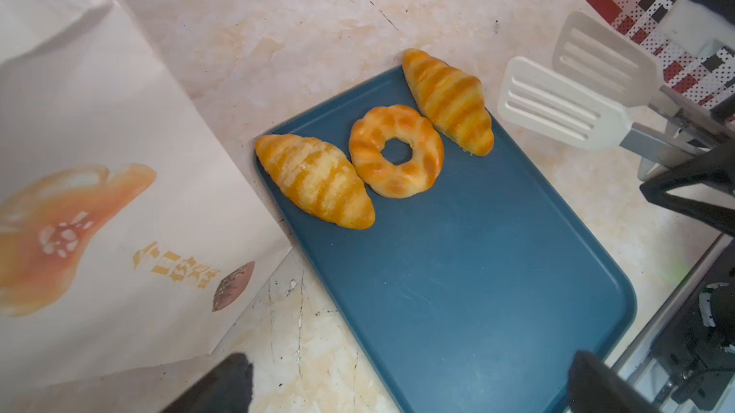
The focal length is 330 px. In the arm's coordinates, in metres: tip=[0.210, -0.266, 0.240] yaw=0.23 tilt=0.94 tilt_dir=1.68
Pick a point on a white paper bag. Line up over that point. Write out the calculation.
White paper bag: pixel (109, 232)
Where the gripper would land: (365, 366)
Error right in the picture ≈ -0.111 m
Error up in the picture ≈ 0.044 m
Picture right, in the arm's axes = (cos(yaw), sin(yaw)) = (cos(0.23), sin(0.23)) = (0.974, 0.228)
Picture up, in the arm's axes = (-sin(yaw), cos(yaw)) = (-0.228, 0.974)
Move = error right × picture right + error up × picture up = -0.111 × (0.974, 0.228) + 0.044 × (-0.228, 0.974) = (-0.118, 0.018) m
Target = tip + move = (0.210, -0.266) + (-0.118, 0.018) = (0.092, -0.248) m
Length of the move = √((-0.118)² + 0.018²) = 0.119 m
Already lined up (within 0.02 m)? 0.119 ≥ 0.02, so no
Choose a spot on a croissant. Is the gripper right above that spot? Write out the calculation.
Croissant: pixel (313, 174)
Where the gripper would land: (365, 366)
Error right in the picture ≈ -0.058 m
Error up in the picture ≈ 0.147 m
Picture right, in the arm's axes = (cos(yaw), sin(yaw)) = (cos(0.23), sin(0.23)) = (0.974, 0.228)
Picture up, in the arm's axes = (-sin(yaw), cos(yaw)) = (-0.228, 0.974)
Move = error right × picture right + error up × picture up = -0.058 × (0.974, 0.228) + 0.147 × (-0.228, 0.974) = (-0.090, 0.130) m
Target = tip + move = (0.210, -0.266) + (-0.090, 0.130) = (0.120, -0.136) m
Length of the move = √((-0.090)² + 0.130²) = 0.158 m
Lined up (within 0.02 m)? 0.158 ≥ 0.02, so no
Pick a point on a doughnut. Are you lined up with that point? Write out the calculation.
Doughnut: pixel (398, 121)
Where the gripper would land: (365, 366)
Error right in the picture ≈ 0.021 m
Error up in the picture ≈ 0.226 m
Picture right, in the arm's axes = (cos(yaw), sin(yaw)) = (cos(0.23), sin(0.23)) = (0.974, 0.228)
Picture up, in the arm's axes = (-sin(yaw), cos(yaw)) = (-0.228, 0.974)
Move = error right × picture right + error up × picture up = 0.021 × (0.974, 0.228) + 0.226 × (-0.228, 0.974) = (-0.031, 0.225) m
Target = tip + move = (0.210, -0.266) + (-0.031, 0.225) = (0.179, -0.041) m
Length of the move = √((-0.031)² + 0.225²) = 0.227 m
Lined up (within 0.02 m)? 0.227 ≥ 0.02, so no
